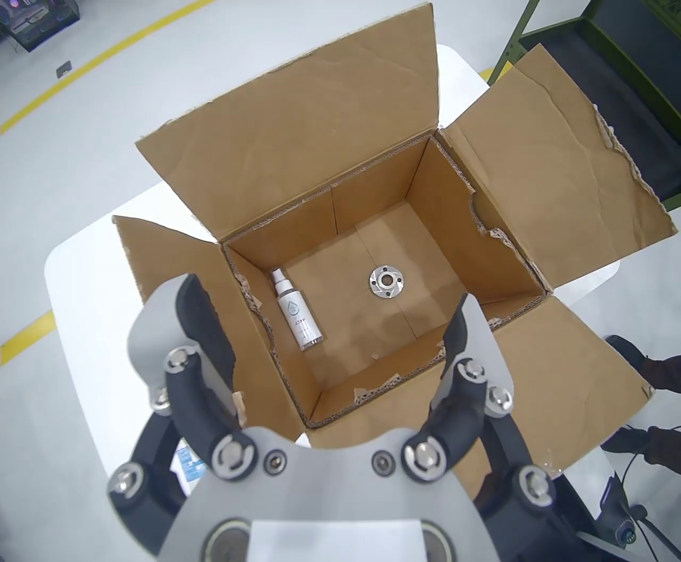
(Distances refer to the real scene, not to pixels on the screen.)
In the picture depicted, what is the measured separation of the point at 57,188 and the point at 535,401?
2.003 meters

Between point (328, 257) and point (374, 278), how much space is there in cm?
8.8

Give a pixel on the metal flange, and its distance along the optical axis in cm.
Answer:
(386,281), 42.7 cm

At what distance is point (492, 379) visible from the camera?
81 millimetres

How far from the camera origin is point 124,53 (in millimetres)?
1379

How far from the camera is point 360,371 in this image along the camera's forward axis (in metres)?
0.409

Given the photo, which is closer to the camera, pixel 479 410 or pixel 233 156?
pixel 479 410

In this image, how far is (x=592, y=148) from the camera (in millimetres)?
221

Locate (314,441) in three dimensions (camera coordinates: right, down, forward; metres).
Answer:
(-0.016, 0.157, 0.247)

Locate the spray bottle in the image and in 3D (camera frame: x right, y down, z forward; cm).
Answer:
[299,320], at (-4.9, 5.7, 39.2)

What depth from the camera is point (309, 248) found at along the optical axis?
444 millimetres

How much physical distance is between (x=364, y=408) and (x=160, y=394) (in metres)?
0.211

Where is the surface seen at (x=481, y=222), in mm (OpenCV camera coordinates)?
(185, -75, 309)

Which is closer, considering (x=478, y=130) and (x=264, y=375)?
(x=264, y=375)

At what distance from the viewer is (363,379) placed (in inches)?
13.22

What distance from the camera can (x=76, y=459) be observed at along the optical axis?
0.978 meters

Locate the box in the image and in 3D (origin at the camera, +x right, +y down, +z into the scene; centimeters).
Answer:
(299, 139), at (-3.3, -14.7, 25.8)

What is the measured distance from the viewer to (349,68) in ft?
0.756

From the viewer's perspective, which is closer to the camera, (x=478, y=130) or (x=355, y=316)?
(x=478, y=130)

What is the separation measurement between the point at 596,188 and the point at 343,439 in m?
0.343
